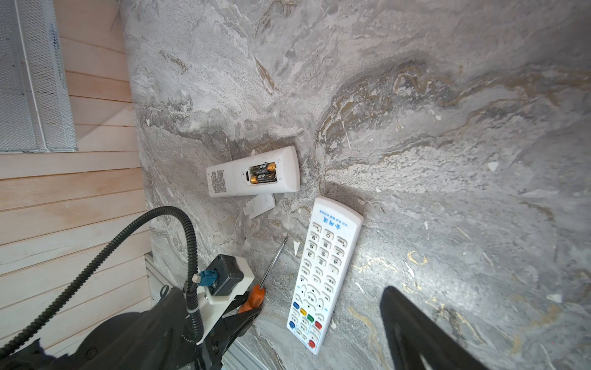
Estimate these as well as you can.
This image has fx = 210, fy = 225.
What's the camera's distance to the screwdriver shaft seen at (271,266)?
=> 0.299 meters
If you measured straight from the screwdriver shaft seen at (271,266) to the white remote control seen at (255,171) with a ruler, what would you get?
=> 0.132 meters
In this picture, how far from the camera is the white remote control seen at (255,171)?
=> 0.265 meters
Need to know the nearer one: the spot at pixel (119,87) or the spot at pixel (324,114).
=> the spot at pixel (324,114)
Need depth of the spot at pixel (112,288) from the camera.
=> 0.645 meters
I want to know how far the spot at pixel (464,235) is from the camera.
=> 0.156 meters
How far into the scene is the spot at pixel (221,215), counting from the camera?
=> 0.365 meters
